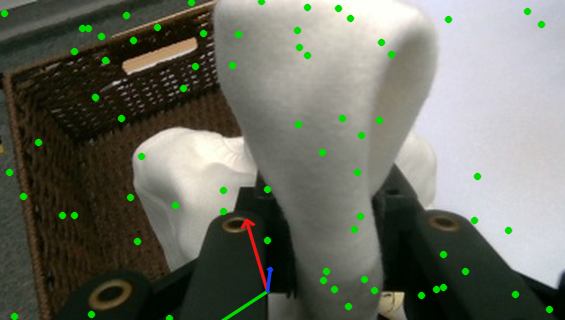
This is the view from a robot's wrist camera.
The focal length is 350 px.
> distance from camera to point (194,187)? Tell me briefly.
Maybe 12.4 centimeters.
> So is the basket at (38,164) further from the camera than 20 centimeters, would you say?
Yes.
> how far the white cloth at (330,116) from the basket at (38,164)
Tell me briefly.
About 31.4 centimeters, straight-line.
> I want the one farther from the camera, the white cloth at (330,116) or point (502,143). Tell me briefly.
Probably point (502,143).
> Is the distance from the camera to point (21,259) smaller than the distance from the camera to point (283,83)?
No.
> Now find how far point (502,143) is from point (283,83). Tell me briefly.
About 44.0 centimeters apart.
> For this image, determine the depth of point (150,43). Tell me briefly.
Depth: 34.1 centimeters.
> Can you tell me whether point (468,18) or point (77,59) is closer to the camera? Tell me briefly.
Point (77,59), by the look of it.
